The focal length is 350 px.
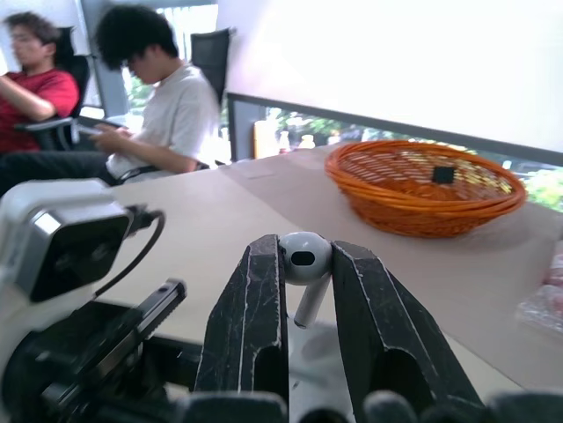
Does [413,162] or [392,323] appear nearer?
[392,323]

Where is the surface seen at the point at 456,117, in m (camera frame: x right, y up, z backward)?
(0.391, 0.213, -0.772)

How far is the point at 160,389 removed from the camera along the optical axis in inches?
6.38

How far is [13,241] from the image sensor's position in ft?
0.426

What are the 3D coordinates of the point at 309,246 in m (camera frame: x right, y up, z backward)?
(0.007, -0.009, -0.095)

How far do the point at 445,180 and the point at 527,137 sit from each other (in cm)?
28.1

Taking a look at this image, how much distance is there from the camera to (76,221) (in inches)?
5.15

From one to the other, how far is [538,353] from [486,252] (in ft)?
0.498

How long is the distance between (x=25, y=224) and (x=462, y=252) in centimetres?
42.7

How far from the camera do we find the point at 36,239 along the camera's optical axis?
0.126 m

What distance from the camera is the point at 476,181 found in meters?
0.513

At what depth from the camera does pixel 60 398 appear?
12.2 cm

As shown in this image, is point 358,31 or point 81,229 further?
point 358,31

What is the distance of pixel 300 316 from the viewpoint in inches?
4.46

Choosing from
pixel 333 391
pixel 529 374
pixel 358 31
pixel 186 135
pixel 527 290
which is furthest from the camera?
pixel 186 135

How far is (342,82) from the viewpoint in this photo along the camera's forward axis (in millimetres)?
955

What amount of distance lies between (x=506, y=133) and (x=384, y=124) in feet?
0.921

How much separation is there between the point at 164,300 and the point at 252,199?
0.388m

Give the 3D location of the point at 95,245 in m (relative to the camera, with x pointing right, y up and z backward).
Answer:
(-0.079, -0.014, -0.143)

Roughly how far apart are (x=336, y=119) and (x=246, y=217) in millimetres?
594

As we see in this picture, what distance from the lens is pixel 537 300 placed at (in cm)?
31.3

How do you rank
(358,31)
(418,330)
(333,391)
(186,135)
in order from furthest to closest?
(186,135) > (358,31) > (333,391) > (418,330)

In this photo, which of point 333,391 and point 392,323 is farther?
point 333,391
